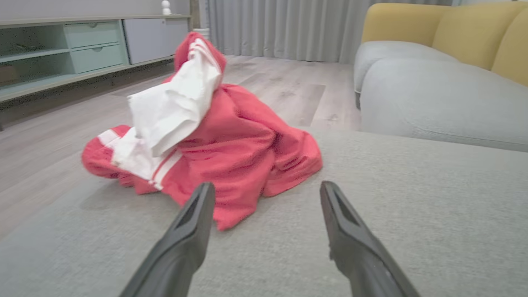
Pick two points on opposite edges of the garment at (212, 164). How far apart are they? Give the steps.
True size: about 15.8 cm
Edges: (136, 95), (256, 205)
Apparent size = sqrt((256 - 136)^2 + (205 - 95)^2) = 163 px
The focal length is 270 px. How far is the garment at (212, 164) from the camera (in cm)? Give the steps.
Depth = focal length * true size / apparent size = 270 * 15.8 / 163 = 26.2 cm
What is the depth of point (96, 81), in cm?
219.0
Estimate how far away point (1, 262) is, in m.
0.213
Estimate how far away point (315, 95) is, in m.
2.055
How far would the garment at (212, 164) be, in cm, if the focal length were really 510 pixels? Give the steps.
Depth = focal length * true size / apparent size = 510 * 15.8 / 163 = 49.4 cm
